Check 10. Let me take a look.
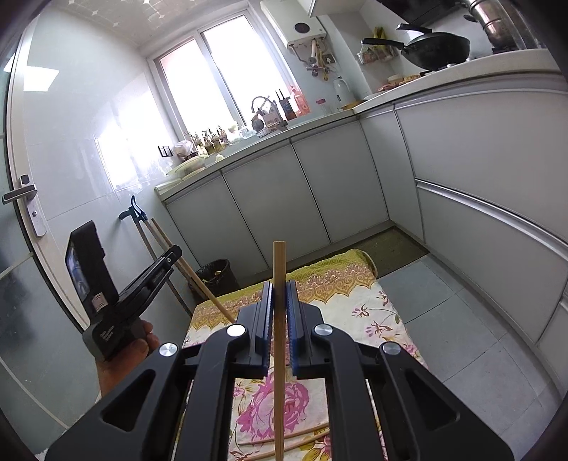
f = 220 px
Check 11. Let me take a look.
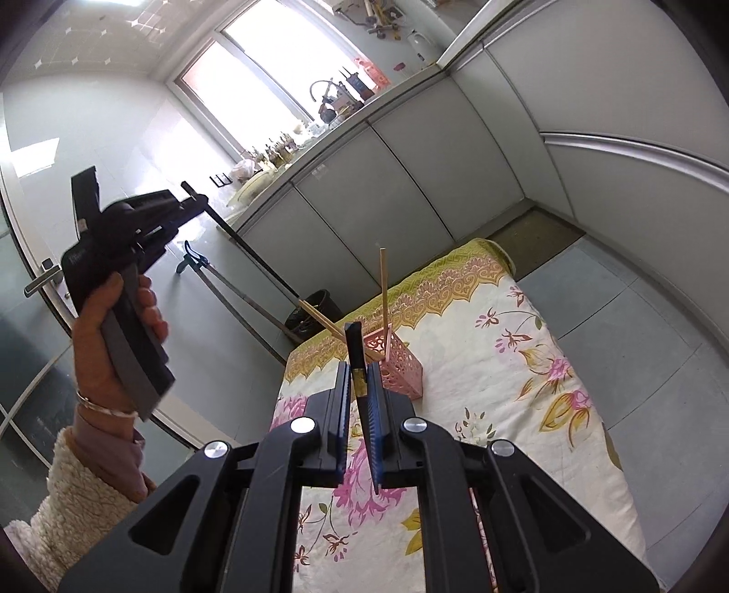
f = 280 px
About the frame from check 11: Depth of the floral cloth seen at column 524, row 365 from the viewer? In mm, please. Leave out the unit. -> 313
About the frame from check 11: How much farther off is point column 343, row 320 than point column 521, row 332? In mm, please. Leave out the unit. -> 400
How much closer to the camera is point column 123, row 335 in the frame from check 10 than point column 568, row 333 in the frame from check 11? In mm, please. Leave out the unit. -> 455
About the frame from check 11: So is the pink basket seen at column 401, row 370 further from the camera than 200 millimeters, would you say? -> Yes.
